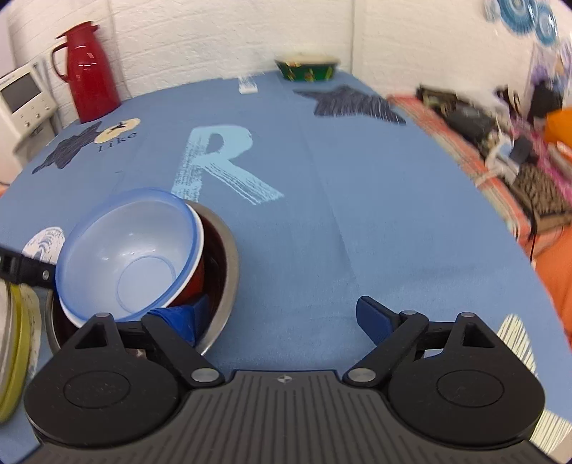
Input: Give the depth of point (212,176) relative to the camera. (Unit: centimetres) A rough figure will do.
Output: 29 cm
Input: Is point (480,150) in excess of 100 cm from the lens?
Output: no
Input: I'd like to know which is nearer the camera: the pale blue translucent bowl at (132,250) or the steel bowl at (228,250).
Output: the steel bowl
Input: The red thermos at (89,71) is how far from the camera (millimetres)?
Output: 463 mm
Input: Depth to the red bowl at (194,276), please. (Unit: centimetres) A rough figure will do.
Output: 11 cm
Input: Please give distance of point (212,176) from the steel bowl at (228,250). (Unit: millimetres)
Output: 176 mm
